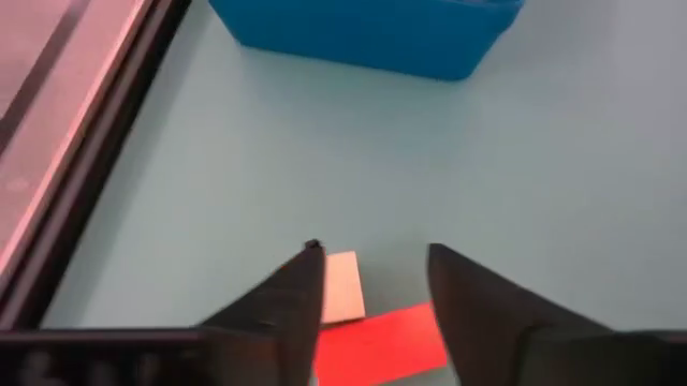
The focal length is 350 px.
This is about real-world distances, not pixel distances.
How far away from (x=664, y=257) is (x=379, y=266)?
157 millimetres

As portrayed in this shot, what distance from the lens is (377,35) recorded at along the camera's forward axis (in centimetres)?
20.2

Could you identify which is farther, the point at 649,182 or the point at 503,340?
the point at 649,182

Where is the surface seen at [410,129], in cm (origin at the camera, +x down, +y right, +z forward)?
(-4.2, 4.0, 21.8)

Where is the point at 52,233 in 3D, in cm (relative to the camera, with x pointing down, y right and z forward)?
(2.0, -16.3, 19.0)

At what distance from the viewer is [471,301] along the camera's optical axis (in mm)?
75

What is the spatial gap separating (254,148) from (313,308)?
15.3 centimetres

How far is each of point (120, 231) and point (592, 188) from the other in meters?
0.277

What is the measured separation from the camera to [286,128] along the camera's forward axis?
0.721ft

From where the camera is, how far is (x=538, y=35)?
240 mm

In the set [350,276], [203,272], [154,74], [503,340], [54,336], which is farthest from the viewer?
[154,74]

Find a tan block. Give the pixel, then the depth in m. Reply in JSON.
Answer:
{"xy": [342, 288], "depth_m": 0.154}

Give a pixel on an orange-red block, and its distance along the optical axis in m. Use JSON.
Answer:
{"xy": [382, 342], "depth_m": 0.164}

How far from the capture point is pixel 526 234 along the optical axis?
195 mm

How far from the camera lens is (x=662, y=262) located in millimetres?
188

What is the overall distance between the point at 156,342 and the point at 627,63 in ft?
0.997

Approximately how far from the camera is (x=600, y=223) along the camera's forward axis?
196 mm

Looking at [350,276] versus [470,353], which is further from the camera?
[350,276]

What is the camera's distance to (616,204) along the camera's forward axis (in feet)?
0.654
